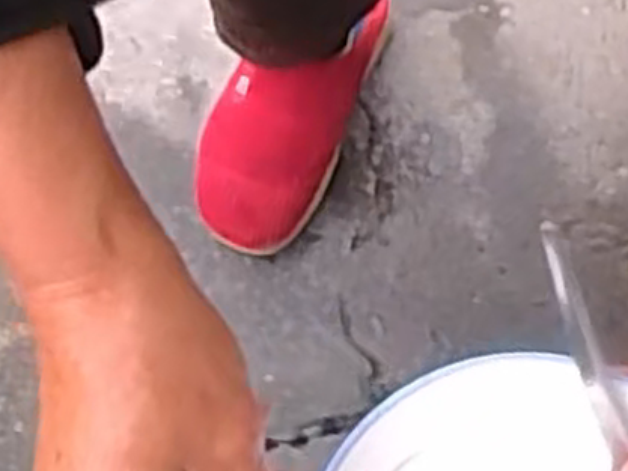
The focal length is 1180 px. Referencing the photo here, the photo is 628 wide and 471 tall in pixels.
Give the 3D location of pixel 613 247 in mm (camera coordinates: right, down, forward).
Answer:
(223, 9, 887)

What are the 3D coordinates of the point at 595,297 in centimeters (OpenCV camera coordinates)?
(20.6, 4.5, 87.1)

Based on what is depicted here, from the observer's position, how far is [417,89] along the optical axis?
964mm

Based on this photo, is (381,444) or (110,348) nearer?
(110,348)

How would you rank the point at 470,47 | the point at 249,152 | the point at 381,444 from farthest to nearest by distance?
1. the point at 470,47
2. the point at 249,152
3. the point at 381,444

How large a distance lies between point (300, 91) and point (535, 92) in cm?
19.5

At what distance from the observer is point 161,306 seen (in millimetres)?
333

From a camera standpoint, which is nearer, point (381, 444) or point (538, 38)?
point (381, 444)

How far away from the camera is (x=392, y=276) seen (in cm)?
90.2

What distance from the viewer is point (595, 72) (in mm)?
945

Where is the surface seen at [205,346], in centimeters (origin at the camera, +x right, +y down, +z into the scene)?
(-3.1, 3.2, 33.8)

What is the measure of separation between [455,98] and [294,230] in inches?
6.69

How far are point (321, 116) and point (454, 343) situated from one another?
0.651ft

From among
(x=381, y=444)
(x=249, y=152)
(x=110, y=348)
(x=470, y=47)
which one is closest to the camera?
(x=110, y=348)

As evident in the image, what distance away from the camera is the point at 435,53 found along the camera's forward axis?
0.977 metres

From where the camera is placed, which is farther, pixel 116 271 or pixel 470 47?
pixel 470 47

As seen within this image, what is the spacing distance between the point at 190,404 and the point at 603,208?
2.055ft

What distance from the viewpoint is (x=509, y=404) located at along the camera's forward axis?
0.462 m

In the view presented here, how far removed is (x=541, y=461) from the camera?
0.470 meters

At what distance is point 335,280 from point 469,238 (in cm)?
10.7

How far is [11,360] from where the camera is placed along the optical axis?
3.101 feet

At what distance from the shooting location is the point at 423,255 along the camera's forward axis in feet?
2.962
